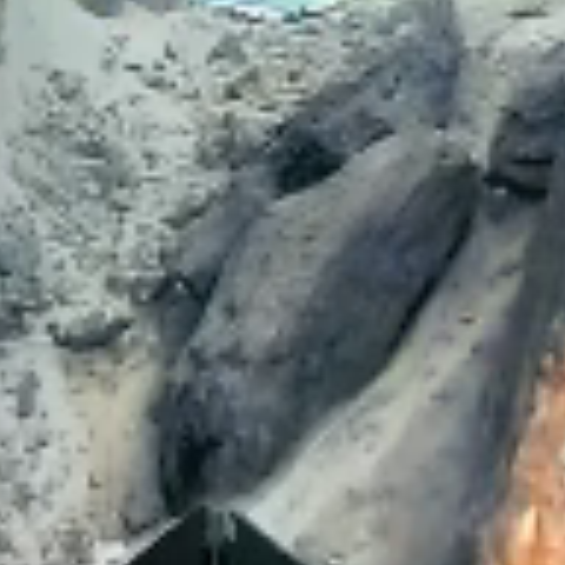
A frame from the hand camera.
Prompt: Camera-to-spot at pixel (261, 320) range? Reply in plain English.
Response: The distance from the camera to the spot at pixel (261, 320) is 42.0 centimeters.

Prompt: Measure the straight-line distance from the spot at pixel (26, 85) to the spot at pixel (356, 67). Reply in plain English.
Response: The spot at pixel (26, 85) and the spot at pixel (356, 67) are 12.6 centimeters apart.

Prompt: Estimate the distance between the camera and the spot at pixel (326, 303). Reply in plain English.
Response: The spot at pixel (326, 303) lies at roughly 41.4 centimeters from the camera.

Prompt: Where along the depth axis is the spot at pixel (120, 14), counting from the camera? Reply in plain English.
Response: In camera coordinates, the spot at pixel (120, 14) has a depth of 48.1 centimeters.

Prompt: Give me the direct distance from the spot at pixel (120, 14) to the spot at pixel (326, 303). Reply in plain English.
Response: A straight line from the spot at pixel (120, 14) to the spot at pixel (326, 303) would be 14.0 centimeters long.

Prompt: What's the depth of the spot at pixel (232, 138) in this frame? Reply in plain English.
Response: Relative to the camera, the spot at pixel (232, 138) sits at a depth of 44.7 centimeters.

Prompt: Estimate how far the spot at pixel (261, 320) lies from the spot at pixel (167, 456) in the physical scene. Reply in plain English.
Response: The 3D distance between the spot at pixel (167, 456) and the spot at pixel (261, 320) comes to 5.1 centimeters.

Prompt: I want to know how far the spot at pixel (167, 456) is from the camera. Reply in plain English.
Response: The spot at pixel (167, 456) lies at roughly 41.7 centimeters from the camera.

